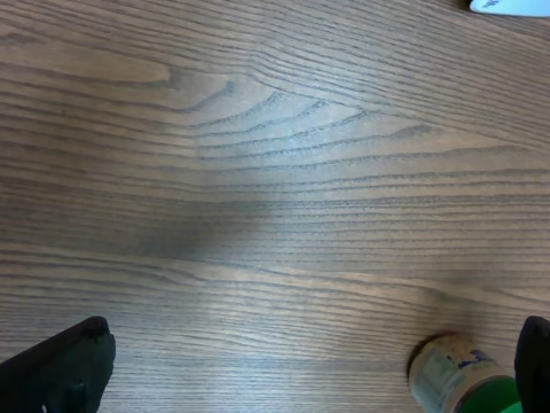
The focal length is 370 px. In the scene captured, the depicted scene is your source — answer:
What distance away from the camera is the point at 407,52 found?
25.8cm

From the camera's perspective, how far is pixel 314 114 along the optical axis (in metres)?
0.25

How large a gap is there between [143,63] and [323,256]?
0.17m

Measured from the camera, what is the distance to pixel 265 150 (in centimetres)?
25.2

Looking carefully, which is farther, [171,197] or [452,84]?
[452,84]

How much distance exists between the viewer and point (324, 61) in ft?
0.82

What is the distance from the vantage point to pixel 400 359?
0.30 m

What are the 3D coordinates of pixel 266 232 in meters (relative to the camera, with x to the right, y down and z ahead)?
(-0.006, 0.018, 0.262)

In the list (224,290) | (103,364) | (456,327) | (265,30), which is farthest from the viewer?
(456,327)

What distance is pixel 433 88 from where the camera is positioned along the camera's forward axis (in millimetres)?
267

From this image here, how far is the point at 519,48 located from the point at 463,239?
153 mm

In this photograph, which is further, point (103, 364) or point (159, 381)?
point (159, 381)

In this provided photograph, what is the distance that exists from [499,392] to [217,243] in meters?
0.21

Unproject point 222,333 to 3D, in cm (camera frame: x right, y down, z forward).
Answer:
(-3.7, 9.1, 27.0)

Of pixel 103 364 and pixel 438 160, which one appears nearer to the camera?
pixel 103 364

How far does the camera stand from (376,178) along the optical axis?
0.888ft

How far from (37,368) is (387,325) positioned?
10.65 inches

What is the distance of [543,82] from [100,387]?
0.35 metres

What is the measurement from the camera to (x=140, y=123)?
23.5 cm

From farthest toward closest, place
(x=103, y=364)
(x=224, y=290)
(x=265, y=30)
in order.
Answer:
(x=224, y=290) → (x=265, y=30) → (x=103, y=364)

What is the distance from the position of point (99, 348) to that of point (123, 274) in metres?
0.17

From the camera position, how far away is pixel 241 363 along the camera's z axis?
277 mm

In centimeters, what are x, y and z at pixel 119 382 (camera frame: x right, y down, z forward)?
(-10.8, 12.2, 26.3)
